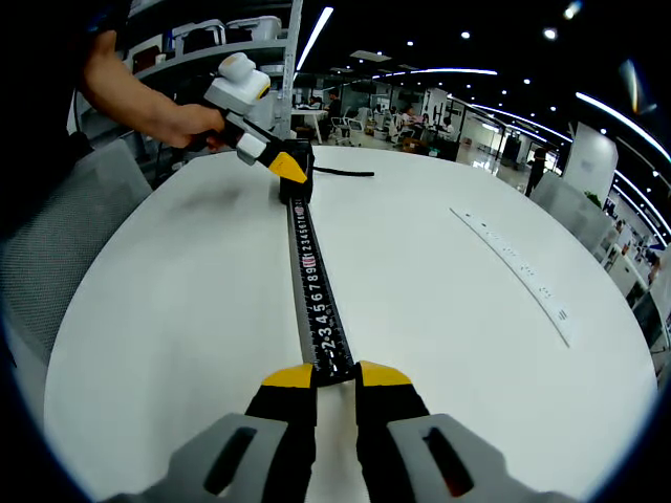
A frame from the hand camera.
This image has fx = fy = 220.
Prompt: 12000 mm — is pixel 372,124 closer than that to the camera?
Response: Yes

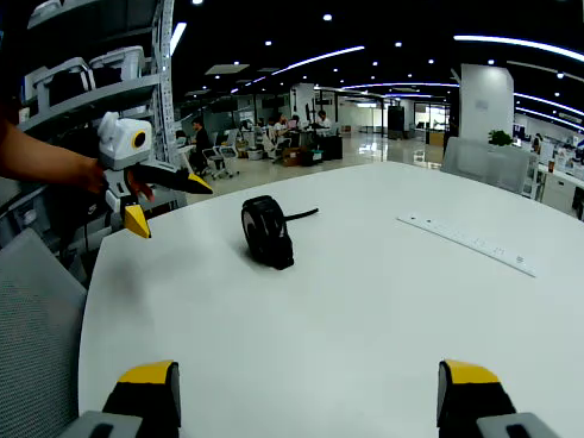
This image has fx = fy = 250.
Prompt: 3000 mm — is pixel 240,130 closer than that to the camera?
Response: No

